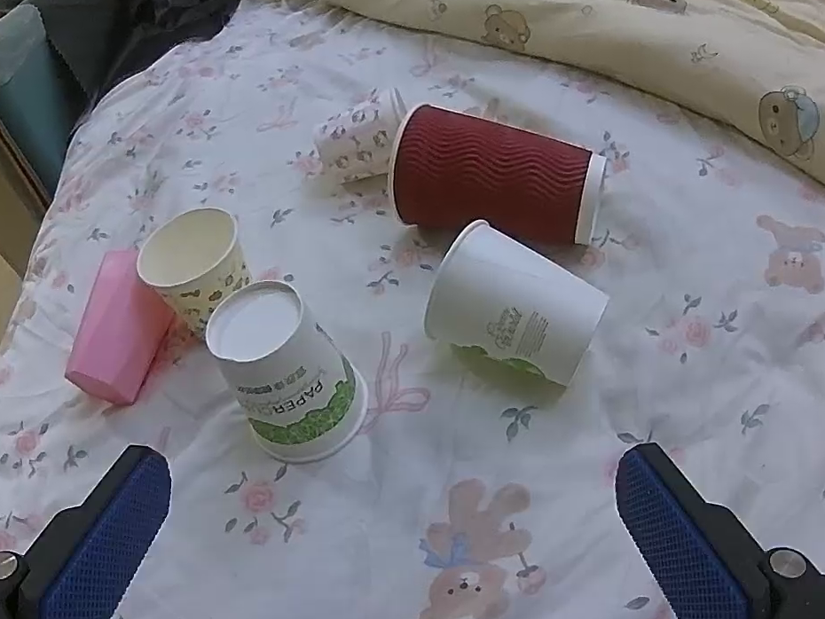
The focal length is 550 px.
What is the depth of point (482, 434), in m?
0.275
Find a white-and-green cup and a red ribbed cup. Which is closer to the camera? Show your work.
White-and-green cup: at (303, 399), depth ≈ 26.2 cm
Red ribbed cup: at (460, 167), depth ≈ 32.7 cm
Compare the depths: 26.2 < 32.7
Closer: white-and-green cup
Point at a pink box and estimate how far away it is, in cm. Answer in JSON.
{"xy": [126, 323], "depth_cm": 32.9}
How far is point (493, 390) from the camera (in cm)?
28.9
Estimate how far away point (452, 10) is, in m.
0.518
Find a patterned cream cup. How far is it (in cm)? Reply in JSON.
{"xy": [190, 259], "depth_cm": 32.2}
